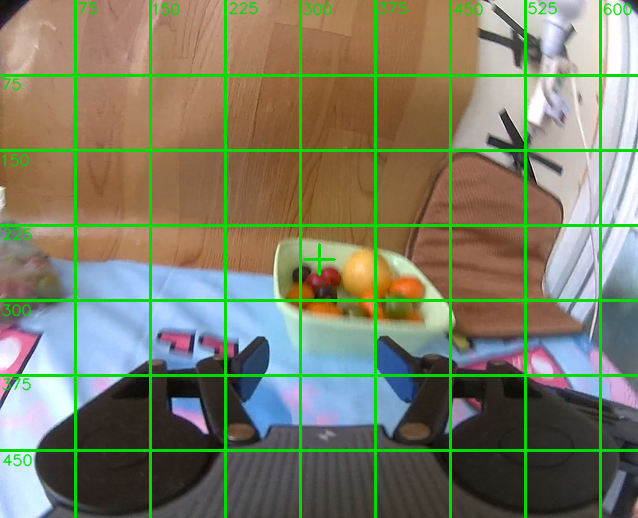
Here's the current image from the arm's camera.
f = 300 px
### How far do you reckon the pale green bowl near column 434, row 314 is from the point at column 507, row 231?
28.1 cm

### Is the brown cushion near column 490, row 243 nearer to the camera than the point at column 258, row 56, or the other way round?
The point at column 258, row 56

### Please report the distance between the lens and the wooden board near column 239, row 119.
30.2 cm

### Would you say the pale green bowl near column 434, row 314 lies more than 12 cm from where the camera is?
Yes

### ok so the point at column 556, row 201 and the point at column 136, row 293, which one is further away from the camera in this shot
The point at column 556, row 201

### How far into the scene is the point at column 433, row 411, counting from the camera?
6.5 cm

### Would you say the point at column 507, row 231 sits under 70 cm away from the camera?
Yes

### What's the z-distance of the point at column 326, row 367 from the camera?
24.9 cm

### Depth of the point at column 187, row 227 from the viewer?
36.7 cm

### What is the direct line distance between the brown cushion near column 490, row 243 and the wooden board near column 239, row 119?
43.2 cm

